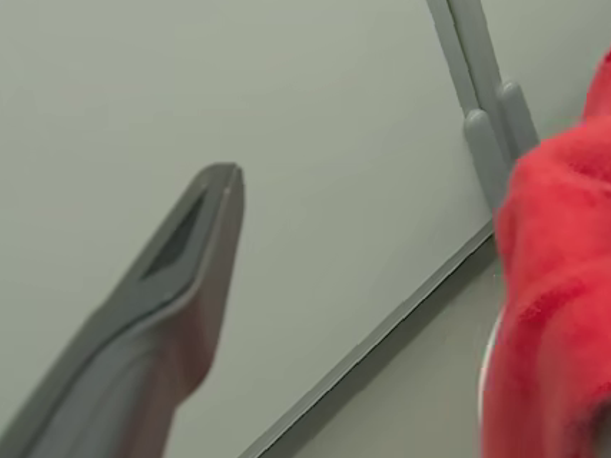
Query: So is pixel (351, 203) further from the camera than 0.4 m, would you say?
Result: yes
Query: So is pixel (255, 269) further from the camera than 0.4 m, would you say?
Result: yes
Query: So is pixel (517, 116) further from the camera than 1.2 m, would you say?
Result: no
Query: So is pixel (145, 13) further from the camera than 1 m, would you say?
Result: no
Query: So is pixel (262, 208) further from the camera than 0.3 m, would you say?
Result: yes
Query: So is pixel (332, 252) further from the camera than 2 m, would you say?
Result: no
